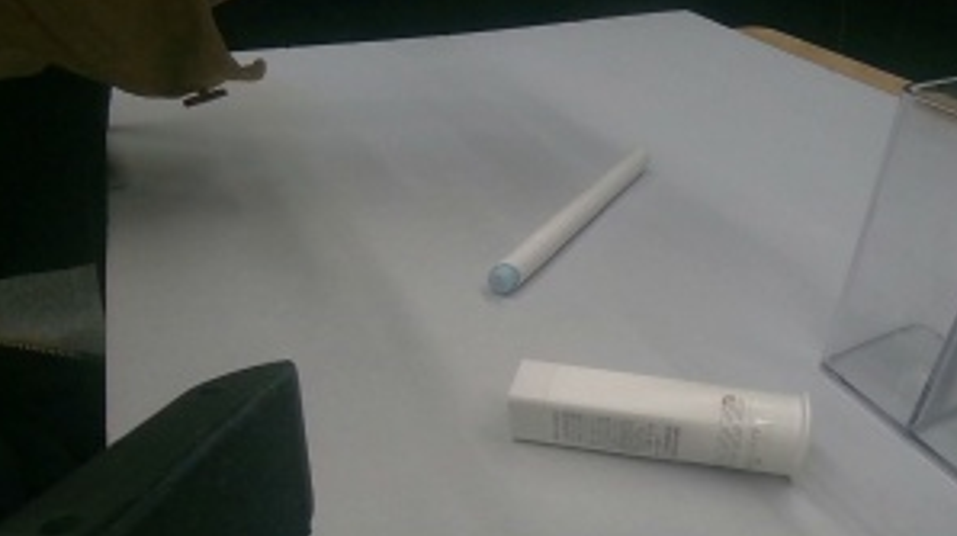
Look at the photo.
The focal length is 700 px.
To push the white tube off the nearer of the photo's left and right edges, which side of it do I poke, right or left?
left
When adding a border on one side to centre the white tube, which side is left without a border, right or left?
left
